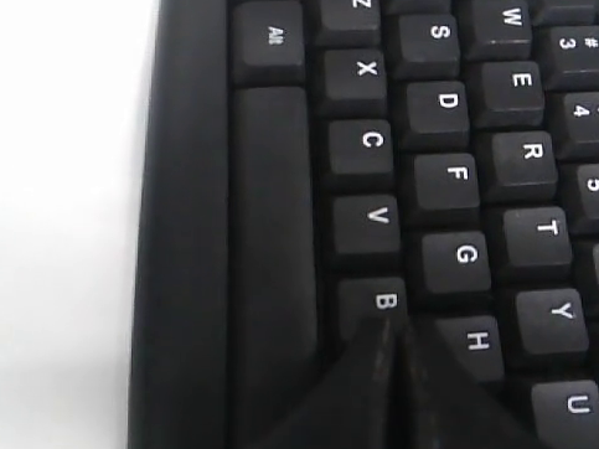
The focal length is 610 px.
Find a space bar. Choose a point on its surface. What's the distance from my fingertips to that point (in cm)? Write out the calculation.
Where the fingertips would meet: at (397, 393), depth ~ 12.0 cm
Space bar: at (273, 272), depth ~ 12.9 cm
Forward = object depth - fingertip depth = 12.9 - 12.0 = 0.9 cm
Right of the fingertips ~ -2.6 cm
Down from the fingertips ~ -2.3 cm
Total distance = sqrt(forward**2 + right**2 + down**2) = sqrt(0.9**2 + (-2.6)**2 + (-2.3)**2) = 3.6 cm
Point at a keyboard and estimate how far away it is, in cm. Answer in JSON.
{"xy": [469, 146], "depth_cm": 14.5}
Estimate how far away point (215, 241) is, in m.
0.133
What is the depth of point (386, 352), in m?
0.098
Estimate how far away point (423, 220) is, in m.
0.136
